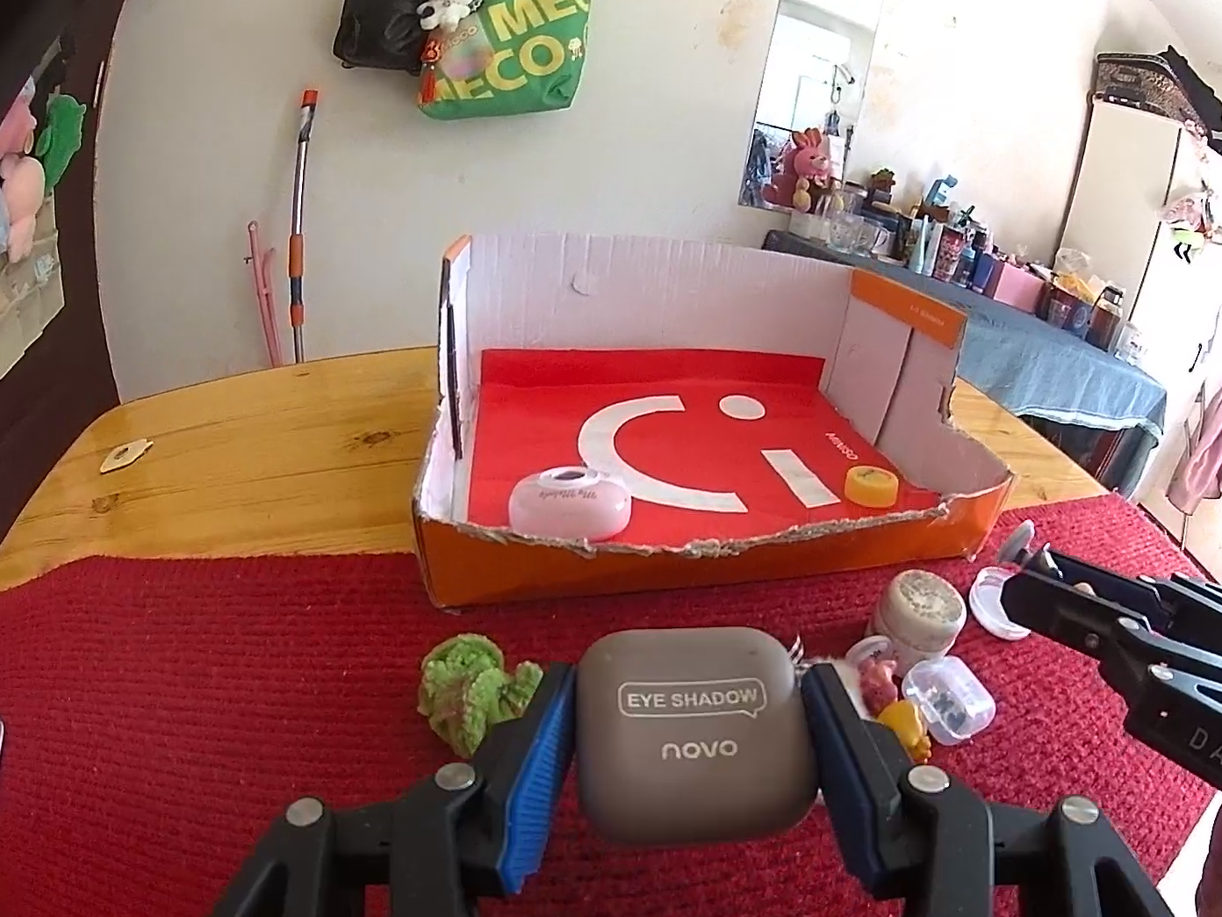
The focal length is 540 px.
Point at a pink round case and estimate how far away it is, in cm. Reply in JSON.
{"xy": [568, 503], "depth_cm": 20.6}
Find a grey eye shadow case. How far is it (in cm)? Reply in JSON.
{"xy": [695, 734], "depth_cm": 9.7}
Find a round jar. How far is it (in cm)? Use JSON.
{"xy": [923, 616], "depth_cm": 18.6}
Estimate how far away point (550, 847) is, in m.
0.132
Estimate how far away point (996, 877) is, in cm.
6.2
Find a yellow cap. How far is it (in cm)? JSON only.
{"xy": [873, 486], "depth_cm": 27.3}
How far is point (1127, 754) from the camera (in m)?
0.174
